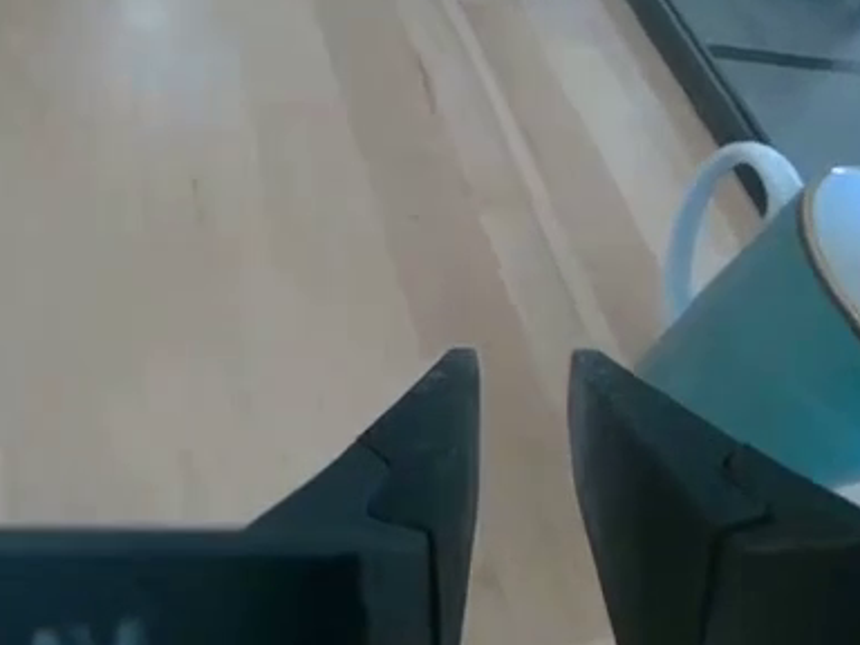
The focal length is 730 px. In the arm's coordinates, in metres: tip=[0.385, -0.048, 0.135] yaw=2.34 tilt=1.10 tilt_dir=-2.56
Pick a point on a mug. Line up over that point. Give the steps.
Mug: pixel (854, 348)
Spot straight below the gripper: (311, 640)
Gap right in the image ≈ 0.125 m
Gap up in the image ≈ 0.063 m
Image right, in the arm's axes = (cos(yaw), sin(yaw)) = (cos(2.34), sin(2.34)) = (-0.696, 0.718)
Image up, in the arm's axes = (-sin(yaw), cos(yaw)) = (-0.718, -0.696)
Move = gap right * image right + gap up * image up = 0.125 * (-0.696, 0.718) + 0.063 * (-0.718, -0.696) = (-0.132, 0.046) m
Goal = tip + move = (0.385, -0.048) + (-0.132, 0.046) = (0.253, -0.002) m
Distance to move = sqrt((-0.132)^2 + 0.046^2) = 0.140 m
Lined up before the move (within 0.02 m)? 0.140 >= 0.02, so no
